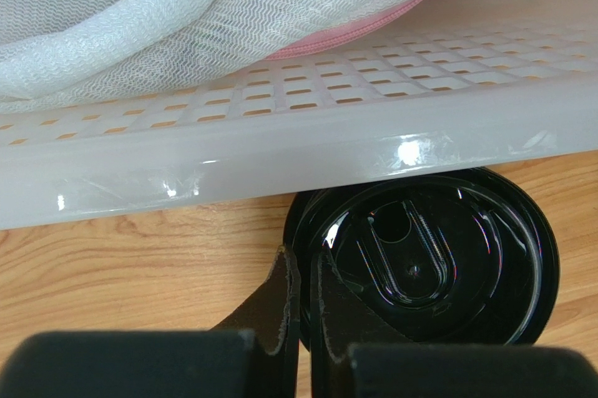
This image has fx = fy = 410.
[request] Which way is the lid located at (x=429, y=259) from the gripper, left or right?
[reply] Right.
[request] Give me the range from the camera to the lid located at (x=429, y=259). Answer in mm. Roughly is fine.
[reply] Around 143 millimetres.
